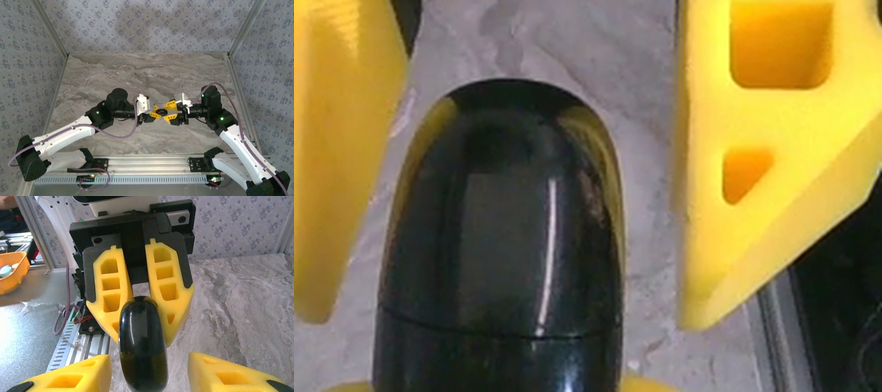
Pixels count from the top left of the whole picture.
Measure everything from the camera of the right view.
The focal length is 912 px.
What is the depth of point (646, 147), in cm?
50.5
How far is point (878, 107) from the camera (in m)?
0.091
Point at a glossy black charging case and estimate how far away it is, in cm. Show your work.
Pixel: (496, 335)
Edge pixels: (376, 343), (621, 353)
Size in pixels = sqrt((621 - 376)^2 + (353 - 343)^2) = 245 px
True size: about 1.9 cm
Depth = focal length * true size / size in pixels = 912 * 1.9 / 245 = 7.1 cm
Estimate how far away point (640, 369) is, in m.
0.403
